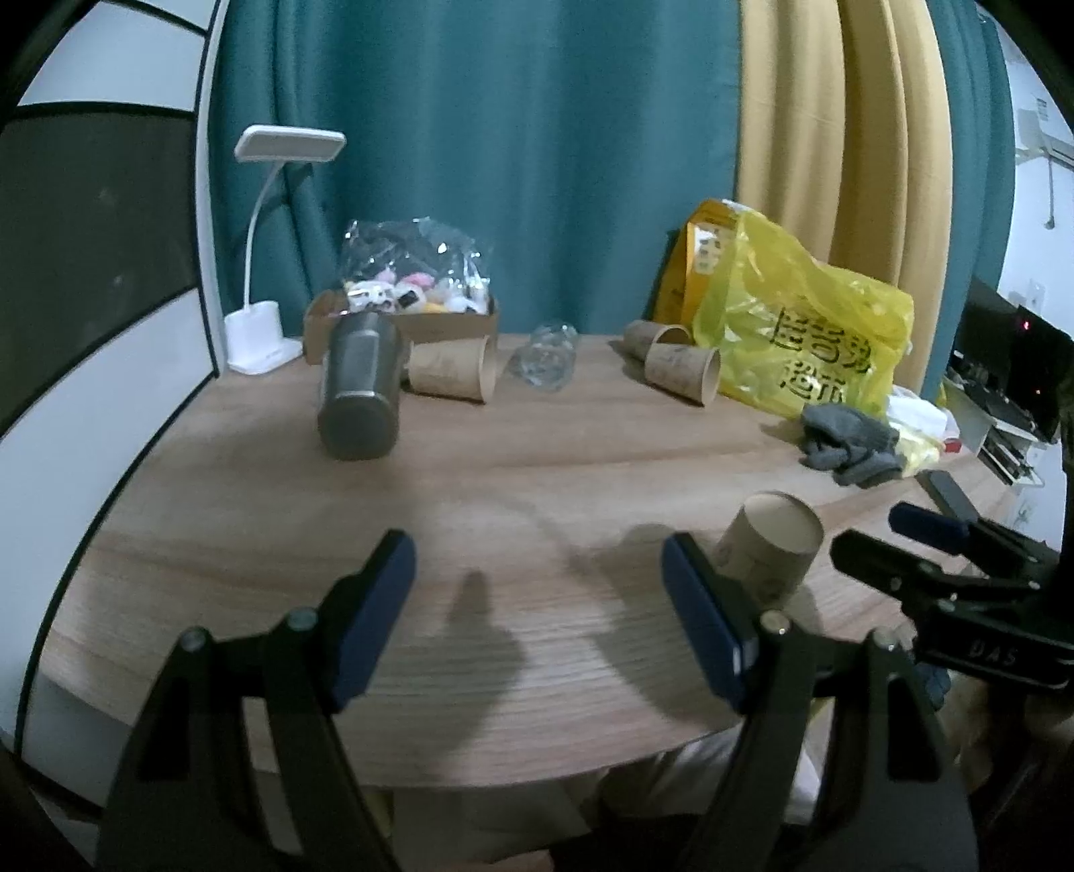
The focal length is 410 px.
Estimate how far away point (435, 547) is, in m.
0.26
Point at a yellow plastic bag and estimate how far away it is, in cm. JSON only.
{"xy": [799, 331], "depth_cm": 46.2}
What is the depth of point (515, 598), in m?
0.23
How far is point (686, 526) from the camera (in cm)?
30.2
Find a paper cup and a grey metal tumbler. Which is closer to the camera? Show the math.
Paper cup: at (688, 370), depth ≈ 45.6 cm
Grey metal tumbler: at (363, 358), depth ≈ 33.2 cm
Comparison: 33.2 < 45.6
Answer: grey metal tumbler
